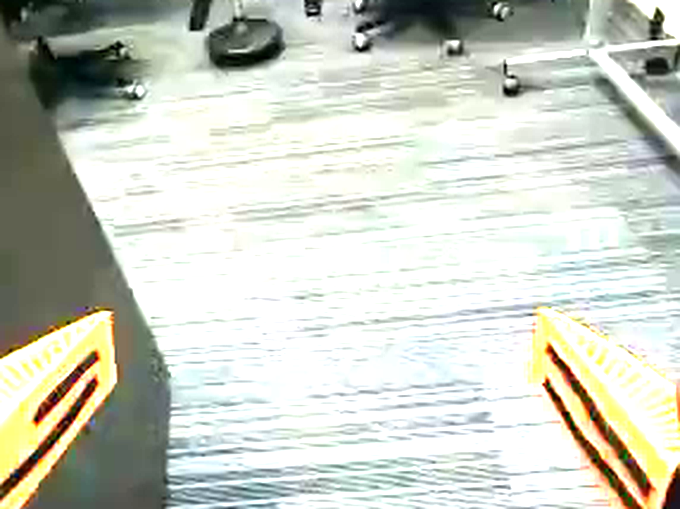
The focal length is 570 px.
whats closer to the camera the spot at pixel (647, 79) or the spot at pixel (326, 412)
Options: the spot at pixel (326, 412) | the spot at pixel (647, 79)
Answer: the spot at pixel (326, 412)
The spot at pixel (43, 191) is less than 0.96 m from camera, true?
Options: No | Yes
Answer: Yes
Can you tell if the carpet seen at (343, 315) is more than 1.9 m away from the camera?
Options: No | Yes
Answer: No
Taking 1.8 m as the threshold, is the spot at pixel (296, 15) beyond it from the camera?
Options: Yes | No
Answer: Yes
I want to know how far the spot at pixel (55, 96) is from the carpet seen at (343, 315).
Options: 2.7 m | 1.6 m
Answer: 1.6 m
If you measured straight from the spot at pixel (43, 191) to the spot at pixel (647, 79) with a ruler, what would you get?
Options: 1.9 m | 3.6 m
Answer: 1.9 m
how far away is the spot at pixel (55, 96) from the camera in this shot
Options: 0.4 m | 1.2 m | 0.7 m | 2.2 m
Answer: 2.2 m
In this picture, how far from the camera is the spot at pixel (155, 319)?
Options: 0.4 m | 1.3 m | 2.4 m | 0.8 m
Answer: 1.3 m
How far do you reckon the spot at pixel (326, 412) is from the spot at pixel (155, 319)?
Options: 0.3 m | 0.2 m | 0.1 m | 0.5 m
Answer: 0.5 m
